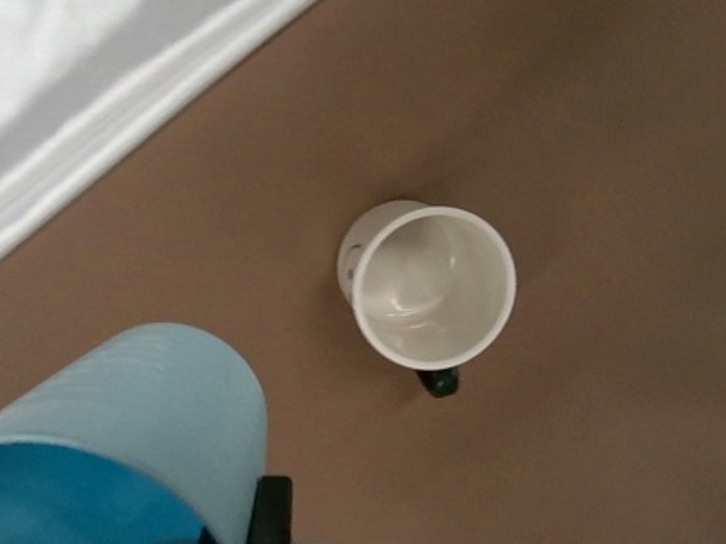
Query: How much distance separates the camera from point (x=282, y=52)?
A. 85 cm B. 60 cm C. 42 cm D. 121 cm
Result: C
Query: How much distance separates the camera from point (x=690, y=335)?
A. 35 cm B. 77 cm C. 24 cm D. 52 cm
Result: D
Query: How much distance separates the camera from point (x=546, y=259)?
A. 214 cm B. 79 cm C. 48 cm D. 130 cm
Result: C
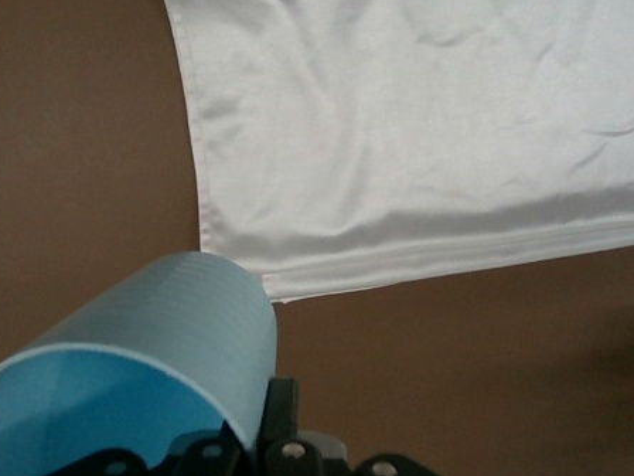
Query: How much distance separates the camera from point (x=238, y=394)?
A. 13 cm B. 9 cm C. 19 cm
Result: A
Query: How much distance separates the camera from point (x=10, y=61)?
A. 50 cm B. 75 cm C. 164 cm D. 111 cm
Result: A
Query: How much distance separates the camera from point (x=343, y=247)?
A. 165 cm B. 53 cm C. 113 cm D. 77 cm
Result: B
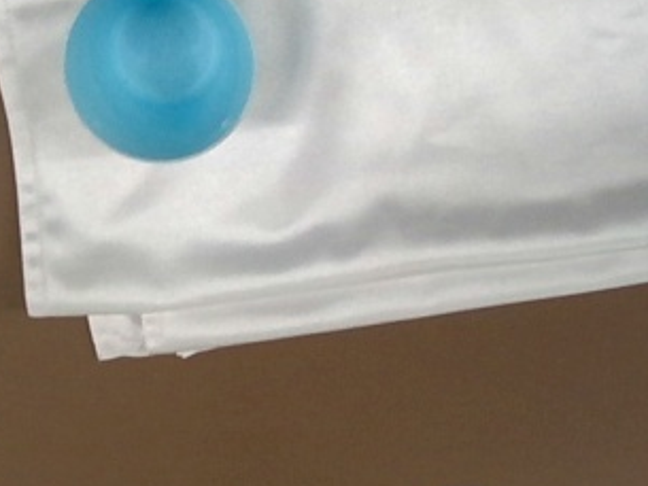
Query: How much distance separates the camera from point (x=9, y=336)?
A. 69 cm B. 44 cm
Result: B
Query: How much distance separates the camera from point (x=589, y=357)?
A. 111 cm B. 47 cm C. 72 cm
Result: B
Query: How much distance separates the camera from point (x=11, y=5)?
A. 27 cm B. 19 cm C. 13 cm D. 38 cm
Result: D
